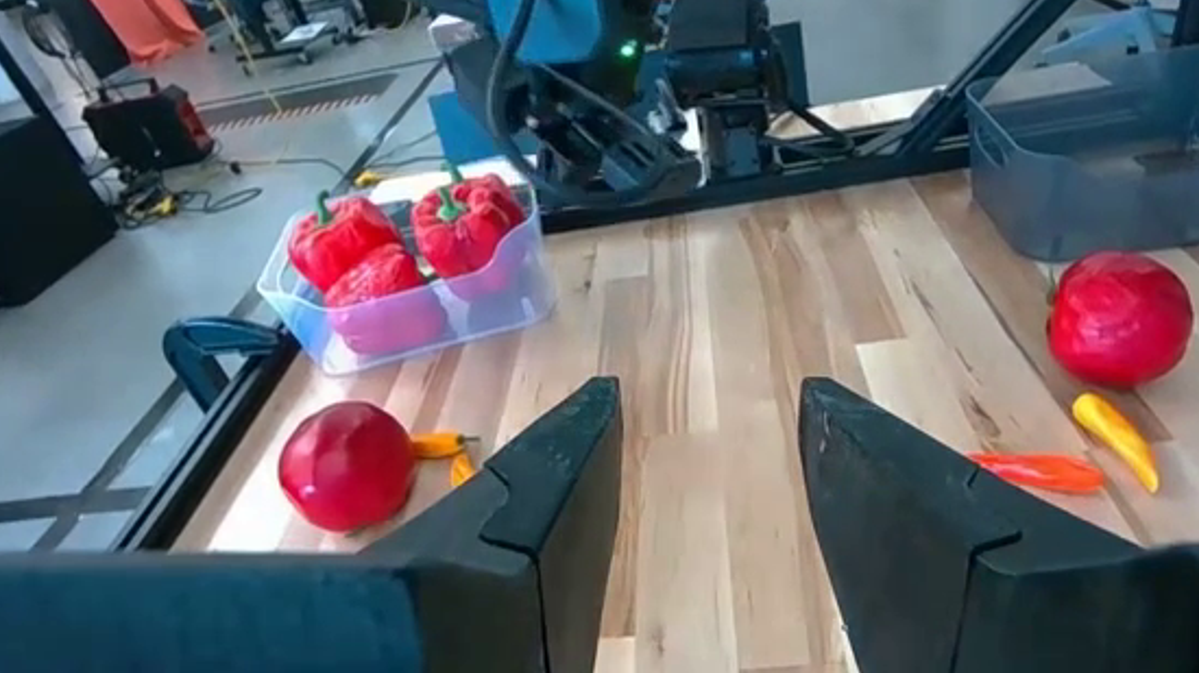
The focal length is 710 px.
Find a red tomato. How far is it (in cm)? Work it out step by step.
Location: (1121, 308)
Edges: (1121, 253), (1121, 386)
Span in pixels = 386 - 253 = 133 px
Actual span ~ 6.8 cm
Distance = focal length * actual span / span in pixels = 710 * 6.8 / 133 = 36.3 cm
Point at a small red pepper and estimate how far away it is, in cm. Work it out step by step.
Location: (336, 234)
Edges: (292, 263), (375, 207)
Span in pixels = sqrt((375 - 292)**2 + (263 - 207)**2) = 100 px
Actual span ~ 7.3 cm
Distance = focal length * actual span / span in pixels = 710 * 7.3 / 100 = 51.8 cm
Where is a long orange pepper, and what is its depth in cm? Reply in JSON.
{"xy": [1097, 414], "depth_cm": 34.5}
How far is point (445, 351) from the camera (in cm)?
51.1
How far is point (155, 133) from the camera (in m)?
3.551
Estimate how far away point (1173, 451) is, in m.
0.333
